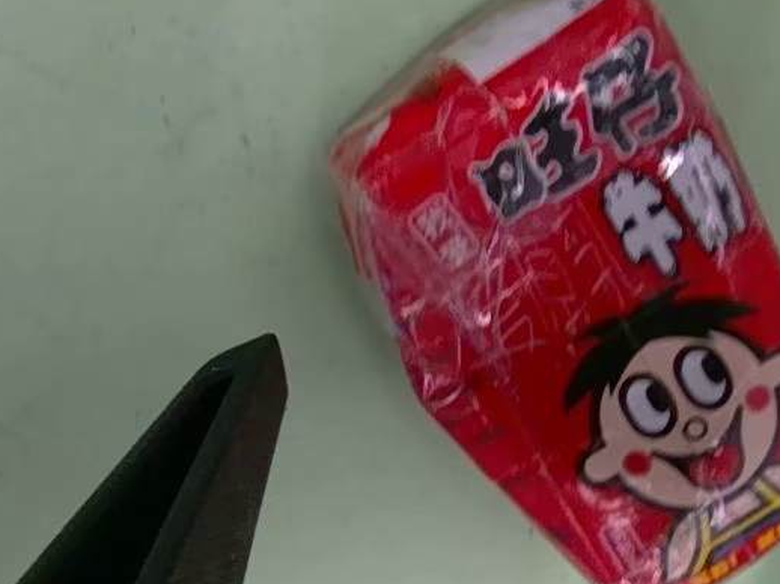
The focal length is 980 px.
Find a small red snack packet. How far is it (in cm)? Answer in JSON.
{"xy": [551, 217], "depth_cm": 13.4}
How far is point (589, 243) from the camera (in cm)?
13.7
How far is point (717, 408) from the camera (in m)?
0.14
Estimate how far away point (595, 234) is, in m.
0.14
